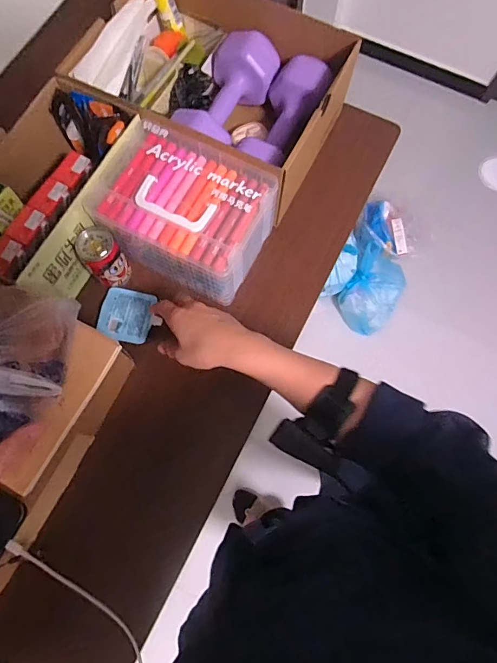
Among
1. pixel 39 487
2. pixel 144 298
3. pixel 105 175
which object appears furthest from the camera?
pixel 144 298

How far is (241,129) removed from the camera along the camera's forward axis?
2.264 feet

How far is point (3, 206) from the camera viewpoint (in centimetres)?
53.8

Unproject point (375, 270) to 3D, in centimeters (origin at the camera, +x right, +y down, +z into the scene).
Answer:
(45.6, -21.9, 151.3)

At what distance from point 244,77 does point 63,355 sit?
49.6cm

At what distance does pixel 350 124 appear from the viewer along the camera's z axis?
0.706 metres

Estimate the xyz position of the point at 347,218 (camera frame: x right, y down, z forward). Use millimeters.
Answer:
(160, -182, 677)

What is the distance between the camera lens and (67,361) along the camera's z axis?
487mm

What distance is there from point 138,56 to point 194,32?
116 mm

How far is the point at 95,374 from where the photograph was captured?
1.643 feet

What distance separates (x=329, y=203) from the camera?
68.0cm

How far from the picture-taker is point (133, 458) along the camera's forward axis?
0.584m

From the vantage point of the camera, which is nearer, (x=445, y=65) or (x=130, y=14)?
(x=130, y=14)

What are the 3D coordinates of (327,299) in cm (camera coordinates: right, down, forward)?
(30.5, -12.5, 162.9)

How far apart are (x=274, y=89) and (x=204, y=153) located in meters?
0.193

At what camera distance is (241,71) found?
646mm

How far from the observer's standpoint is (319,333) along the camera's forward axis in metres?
1.707

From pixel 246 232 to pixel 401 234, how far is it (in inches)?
40.87

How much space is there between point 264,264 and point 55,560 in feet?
1.614

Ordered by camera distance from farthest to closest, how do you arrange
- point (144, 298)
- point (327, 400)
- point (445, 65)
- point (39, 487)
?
point (445, 65), point (144, 298), point (39, 487), point (327, 400)

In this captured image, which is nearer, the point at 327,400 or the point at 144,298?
the point at 327,400

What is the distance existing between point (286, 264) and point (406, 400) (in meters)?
0.310

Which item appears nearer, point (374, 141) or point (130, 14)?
point (130, 14)
